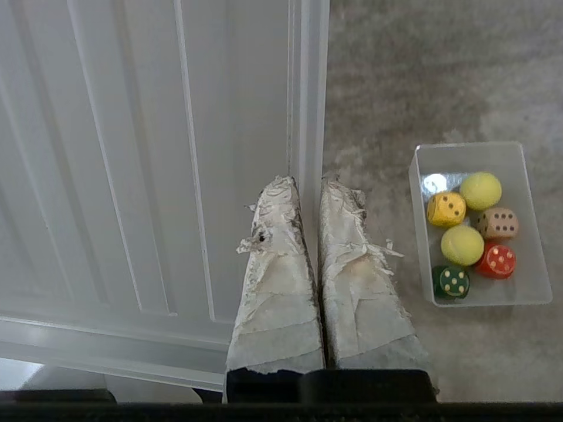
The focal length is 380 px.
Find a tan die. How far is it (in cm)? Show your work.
Position in the image: (498, 222)
Opposite edges: (496, 207), (498, 239)
Size in pixels = sqrt((498 - 496)**2 + (239 - 207)**2) = 32 px
Physical size ~ 5.3 cm
Distance from the camera = focal length * physical size / size in pixels = 380 * 5.3 / 32 = 62.9 cm
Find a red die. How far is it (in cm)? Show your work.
Position in the image: (496, 260)
Opposite edges: (481, 256), (514, 267)
Size in pixels = sqrt((514 - 481)**2 + (267 - 256)**2) = 35 px
Physical size ~ 5.2 cm
Distance from the camera = focal length * physical size / size in pixels = 380 * 5.2 / 35 = 56.5 cm
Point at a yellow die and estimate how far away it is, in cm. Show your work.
Position in the image: (446, 210)
Opposite edges: (446, 191), (446, 228)
Size in pixels = 228 - 191 = 37 px
Physical size ~ 6.1 cm
Distance from the camera = focal length * physical size / size in pixels = 380 * 6.1 / 37 = 62.6 cm
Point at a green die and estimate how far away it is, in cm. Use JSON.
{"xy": [450, 282], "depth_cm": 60.1}
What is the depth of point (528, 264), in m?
0.601
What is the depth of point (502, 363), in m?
0.618
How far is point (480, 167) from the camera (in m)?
0.643
